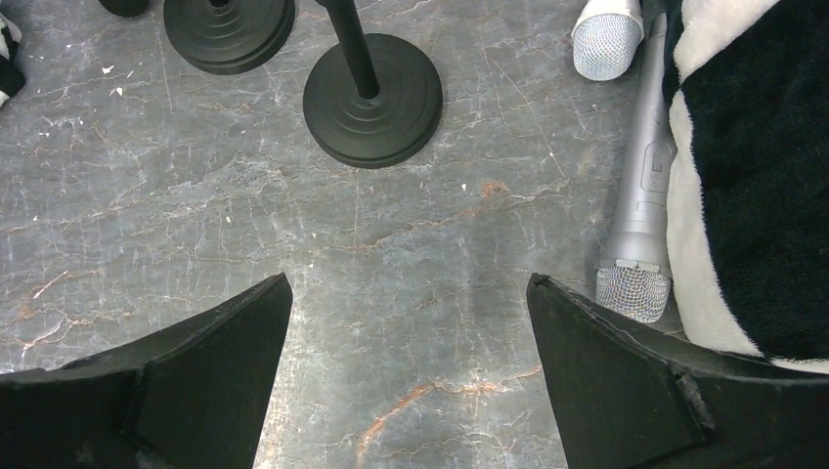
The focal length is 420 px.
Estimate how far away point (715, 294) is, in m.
0.219
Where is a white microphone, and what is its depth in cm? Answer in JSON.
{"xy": [608, 31], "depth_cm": 29.9}
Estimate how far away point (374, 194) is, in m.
0.334
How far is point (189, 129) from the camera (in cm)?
35.5
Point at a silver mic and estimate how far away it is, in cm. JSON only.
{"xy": [634, 269], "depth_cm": 26.9}
